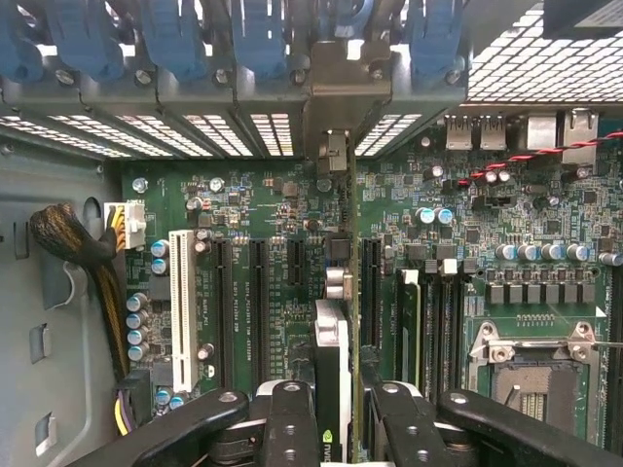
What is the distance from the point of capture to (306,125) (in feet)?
0.421

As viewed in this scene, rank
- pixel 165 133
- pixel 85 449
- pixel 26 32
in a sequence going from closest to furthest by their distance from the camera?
pixel 26 32 → pixel 165 133 → pixel 85 449

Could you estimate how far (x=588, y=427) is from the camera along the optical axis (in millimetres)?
220

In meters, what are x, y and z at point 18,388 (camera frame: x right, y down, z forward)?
(-0.109, 0.056, 0.142)

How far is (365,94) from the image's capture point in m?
0.101

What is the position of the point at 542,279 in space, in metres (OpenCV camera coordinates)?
(0.131, 0.023, 0.214)

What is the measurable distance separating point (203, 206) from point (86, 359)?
0.095 m

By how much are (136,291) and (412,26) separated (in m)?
0.189

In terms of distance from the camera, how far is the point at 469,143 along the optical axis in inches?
7.66

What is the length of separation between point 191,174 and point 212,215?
25 mm

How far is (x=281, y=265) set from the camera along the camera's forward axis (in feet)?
0.697

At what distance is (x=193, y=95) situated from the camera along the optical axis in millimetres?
100

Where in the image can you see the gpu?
(332, 353)

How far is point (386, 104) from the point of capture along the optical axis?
0.106 meters

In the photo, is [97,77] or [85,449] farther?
[85,449]

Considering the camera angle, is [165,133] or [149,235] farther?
[149,235]

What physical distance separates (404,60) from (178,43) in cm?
5.6

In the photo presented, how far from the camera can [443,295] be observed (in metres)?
0.211

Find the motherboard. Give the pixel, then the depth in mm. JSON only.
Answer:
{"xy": [457, 242], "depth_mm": 213}
